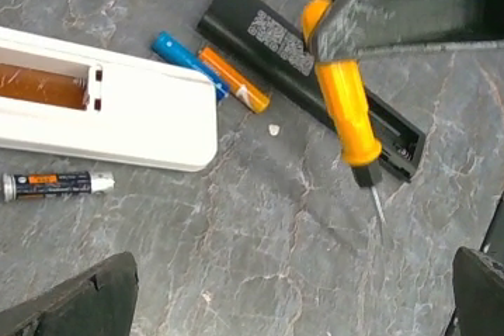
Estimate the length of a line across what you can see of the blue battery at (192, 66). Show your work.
Real size ≈ 4.3 cm
Edge pixels: (155, 38), (228, 93)
Size in pixels = √((228 - 155)² + (93 - 38)²) = 91 px
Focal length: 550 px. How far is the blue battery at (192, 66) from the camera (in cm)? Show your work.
Depth = focal length · real size / size in pixels = 550 · 4.3 / 91 = 26.0 cm
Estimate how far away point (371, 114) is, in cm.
33.1
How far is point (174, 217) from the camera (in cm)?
24.9
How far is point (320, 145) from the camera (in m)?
0.309
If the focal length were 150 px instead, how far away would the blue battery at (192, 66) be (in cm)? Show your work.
Depth = focal length · real size / size in pixels = 150 · 4.3 / 91 = 7.1 cm
